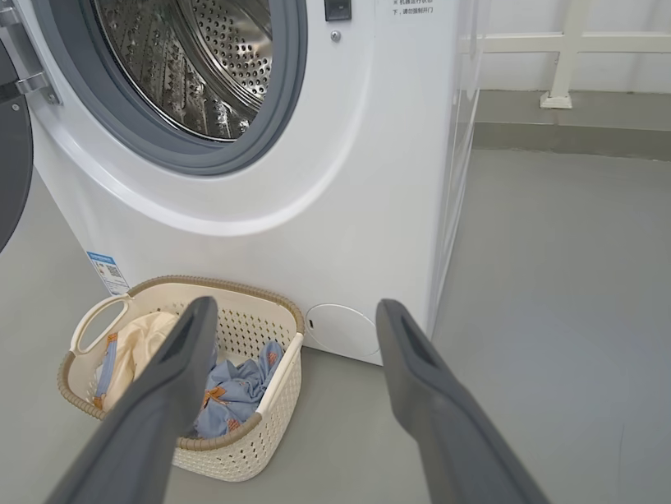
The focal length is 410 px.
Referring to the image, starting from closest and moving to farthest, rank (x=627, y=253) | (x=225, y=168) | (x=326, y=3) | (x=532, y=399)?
(x=326, y=3) < (x=225, y=168) < (x=532, y=399) < (x=627, y=253)

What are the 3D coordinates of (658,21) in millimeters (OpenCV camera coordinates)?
(693, -496, 932)

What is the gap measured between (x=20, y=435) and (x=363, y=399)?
0.48 meters

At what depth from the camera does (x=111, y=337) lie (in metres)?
0.51

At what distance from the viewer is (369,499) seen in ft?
1.50

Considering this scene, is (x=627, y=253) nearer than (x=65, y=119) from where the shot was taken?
No

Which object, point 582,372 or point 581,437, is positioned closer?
point 581,437

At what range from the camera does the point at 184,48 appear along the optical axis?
0.55 meters

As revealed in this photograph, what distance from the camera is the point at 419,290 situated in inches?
17.66

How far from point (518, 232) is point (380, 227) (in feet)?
1.60

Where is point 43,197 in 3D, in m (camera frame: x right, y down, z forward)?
(-0.841, -0.156, 1.076)

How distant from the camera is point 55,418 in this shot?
1.785 feet

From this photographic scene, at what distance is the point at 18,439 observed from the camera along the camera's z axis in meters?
0.52

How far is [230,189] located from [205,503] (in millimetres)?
361

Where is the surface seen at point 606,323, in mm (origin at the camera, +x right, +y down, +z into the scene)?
(379, 100, 626)

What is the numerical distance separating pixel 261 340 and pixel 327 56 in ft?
1.26

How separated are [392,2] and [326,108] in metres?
0.11

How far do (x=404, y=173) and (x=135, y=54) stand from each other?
1.286ft

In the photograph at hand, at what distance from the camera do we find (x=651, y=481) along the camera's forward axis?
0.46 meters

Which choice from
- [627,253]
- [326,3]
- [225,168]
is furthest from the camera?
[627,253]

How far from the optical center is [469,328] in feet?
2.08

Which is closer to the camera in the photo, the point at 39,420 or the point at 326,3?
the point at 326,3

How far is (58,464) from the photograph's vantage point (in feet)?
1.61
